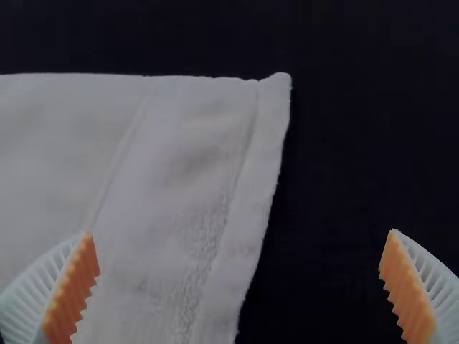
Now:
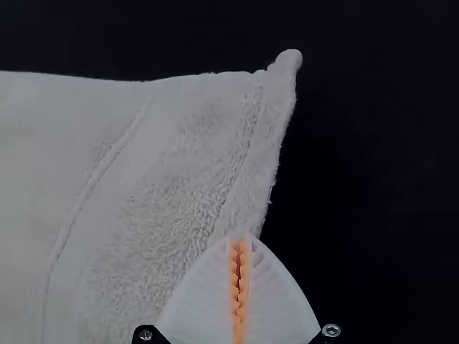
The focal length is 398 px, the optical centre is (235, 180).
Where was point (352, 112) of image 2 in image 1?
[323, 101]
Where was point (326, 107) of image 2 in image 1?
[301, 97]
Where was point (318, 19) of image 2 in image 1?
[291, 31]
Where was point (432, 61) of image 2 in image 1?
[390, 61]
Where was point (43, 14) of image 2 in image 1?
[37, 28]
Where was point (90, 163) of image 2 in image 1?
[94, 148]
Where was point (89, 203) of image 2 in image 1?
[95, 181]
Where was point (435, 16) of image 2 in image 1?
[394, 26]
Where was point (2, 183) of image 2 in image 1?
[7, 169]
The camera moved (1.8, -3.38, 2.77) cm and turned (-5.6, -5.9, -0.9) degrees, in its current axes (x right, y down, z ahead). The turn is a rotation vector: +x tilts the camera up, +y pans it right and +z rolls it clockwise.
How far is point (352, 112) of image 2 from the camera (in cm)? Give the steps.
In image 1: (323, 101)
Lens distortion: too large to triangulate
Depth by eye ≈ 18.4 cm
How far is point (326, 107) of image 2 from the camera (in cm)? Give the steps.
In image 1: (301, 97)
Lens distortion: small
Corrected for the turn = (301, 97) rotated by (5.6, 5.9, 0.9) degrees = (348, 54)
Shift in y = 54 − 107 = -53 px
Pixels from centre = 54 − 180 = -126 px
Depth = (focal length × move down − pixels from centre × move ahead) ÷ shift = (398 × (-3.38) − (-126) × 2.77) ÷ (-53) = (-1345.24 − (-349.02)) ÷ (-53) = -996.22 ÷ (-53) = 18.8 cm
